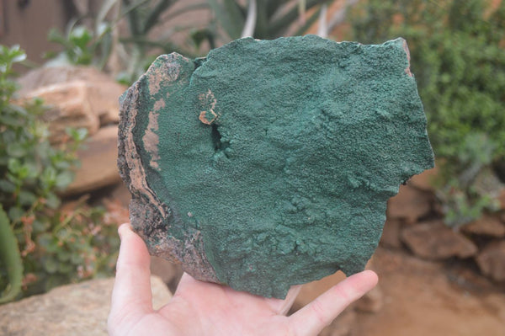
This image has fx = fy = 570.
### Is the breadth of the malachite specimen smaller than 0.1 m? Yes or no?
no

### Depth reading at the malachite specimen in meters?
Looking through the camera, the malachite specimen is about 0.363 m away.

